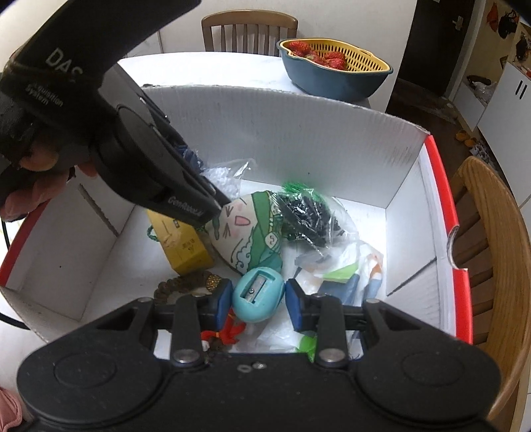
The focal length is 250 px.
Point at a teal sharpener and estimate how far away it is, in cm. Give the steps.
Location: (257, 296)
Edges: (243, 321), (271, 269)
Apparent size = √((271 − 243)² + (321 − 269)²) = 59 px
Physical size ≈ 3.5 cm
Distance = focal length × physical size ÷ apparent size = 250 × 3.5 ÷ 59 = 14.8 cm
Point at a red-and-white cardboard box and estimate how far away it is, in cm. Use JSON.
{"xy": [69, 269], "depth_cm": 16.1}
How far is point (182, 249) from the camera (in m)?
0.188
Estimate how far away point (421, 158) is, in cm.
16.9
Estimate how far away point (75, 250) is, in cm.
16.8
